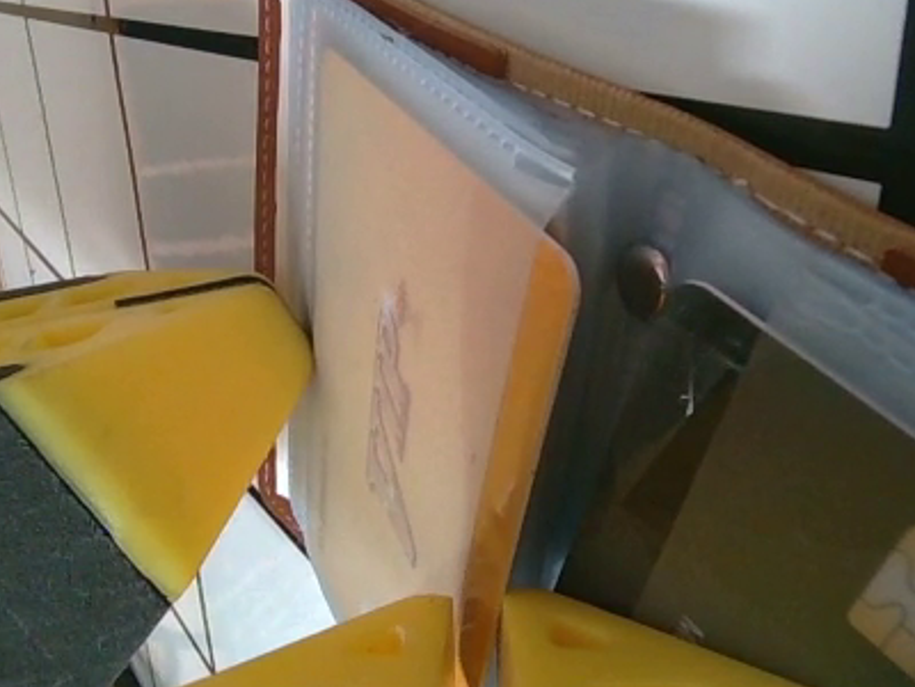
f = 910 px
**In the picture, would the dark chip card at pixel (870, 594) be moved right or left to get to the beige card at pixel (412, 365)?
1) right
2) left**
2

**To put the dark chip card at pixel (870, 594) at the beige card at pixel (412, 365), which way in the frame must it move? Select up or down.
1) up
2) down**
1

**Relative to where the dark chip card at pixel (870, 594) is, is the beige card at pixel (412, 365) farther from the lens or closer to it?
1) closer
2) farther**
2

